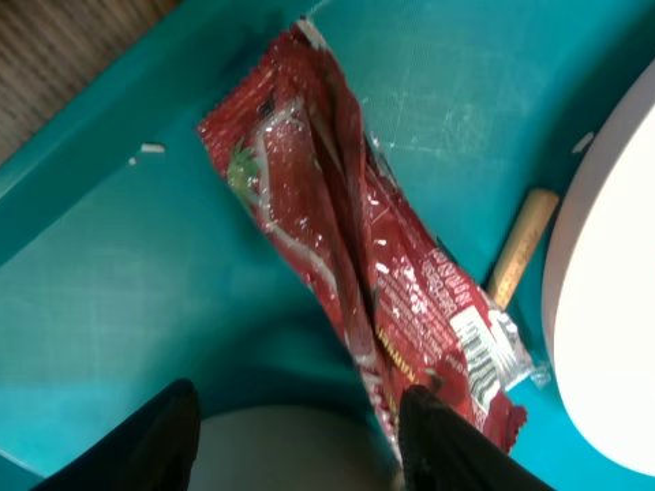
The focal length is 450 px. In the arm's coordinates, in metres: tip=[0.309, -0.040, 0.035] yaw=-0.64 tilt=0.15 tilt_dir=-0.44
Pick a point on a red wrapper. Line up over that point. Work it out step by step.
Red wrapper: at (298, 164)
Going straight down, the gripper lands at: (278, 303)
Gap right in the image: about 0.003 m
Gap up in the image: about 0.046 m
Image right, in the arm's axes = (cos(yaw), sin(yaw)) = (cos(-0.64), sin(-0.64)) = (0.802, -0.597)
Image up, in the arm's axes = (-sin(yaw), cos(yaw)) = (0.597, 0.802)
Move = gap right * image right + gap up * image up = 0.003 * (0.802, -0.597) + 0.046 * (0.597, 0.802) = (0.030, 0.035) m
New position = tip + move = (0.309, -0.040) + (0.030, 0.035) = (0.339, -0.005) m
Length of the move = sqrt(0.030^2 + 0.035^2) = 0.046 m
Lined up before the move (within 0.02 m)? 0.046 >= 0.02, so no
